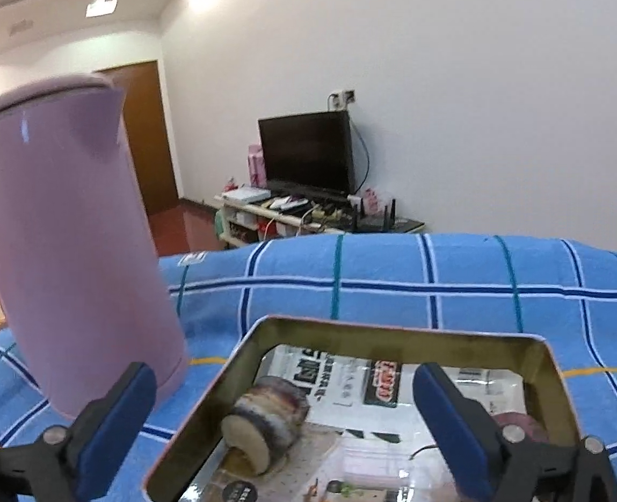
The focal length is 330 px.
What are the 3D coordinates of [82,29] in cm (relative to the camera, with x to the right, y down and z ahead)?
(-276.4, -292.4, 273.2)

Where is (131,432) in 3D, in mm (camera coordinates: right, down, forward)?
(-52, 53, 76)

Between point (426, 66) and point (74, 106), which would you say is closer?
point (74, 106)

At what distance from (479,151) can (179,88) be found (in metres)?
3.459

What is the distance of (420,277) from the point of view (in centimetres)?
26.4

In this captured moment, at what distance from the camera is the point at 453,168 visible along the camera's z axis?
133.5 cm

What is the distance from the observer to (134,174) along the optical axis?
206mm

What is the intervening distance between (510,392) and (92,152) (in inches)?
12.11

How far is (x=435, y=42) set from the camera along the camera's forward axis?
3.814 feet

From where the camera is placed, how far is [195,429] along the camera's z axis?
14.4 centimetres

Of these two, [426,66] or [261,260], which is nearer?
[261,260]

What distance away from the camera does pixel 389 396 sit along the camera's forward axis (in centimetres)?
20.0

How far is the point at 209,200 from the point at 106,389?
3579mm

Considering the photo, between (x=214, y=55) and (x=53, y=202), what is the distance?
3101 mm

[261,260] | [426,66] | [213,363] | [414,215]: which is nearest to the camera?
[213,363]

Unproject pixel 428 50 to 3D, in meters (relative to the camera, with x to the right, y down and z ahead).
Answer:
(0.549, -0.900, 1.208)

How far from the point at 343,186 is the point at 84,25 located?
4044 mm

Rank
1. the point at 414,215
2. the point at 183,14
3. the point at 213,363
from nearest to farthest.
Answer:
the point at 213,363 < the point at 414,215 < the point at 183,14

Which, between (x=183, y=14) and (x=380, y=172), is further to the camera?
(x=183, y=14)

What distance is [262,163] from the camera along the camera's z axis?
2259 mm

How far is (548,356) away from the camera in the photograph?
0.521 feet

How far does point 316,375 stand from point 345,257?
0.360 ft

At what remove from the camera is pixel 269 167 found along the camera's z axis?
7.119 ft
